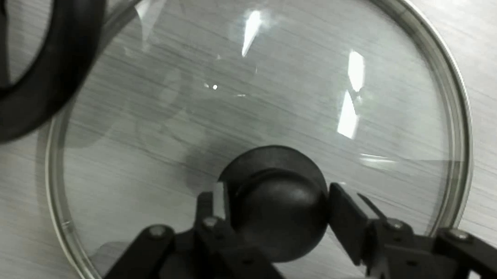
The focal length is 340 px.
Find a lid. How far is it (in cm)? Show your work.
Position in the image: (226, 77)
Endpoints: (47, 154), (463, 89)
Apparent size = sqrt((463 - 47)**2 + (154 - 89)**2) = 421 px
Real size ~ 24.2 cm
Distance = focal length * real size / apparent size = 340 * 24.2 / 421 = 19.5 cm
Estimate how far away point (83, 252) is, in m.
0.213
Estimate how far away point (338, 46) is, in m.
0.187
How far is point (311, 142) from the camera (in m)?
0.201
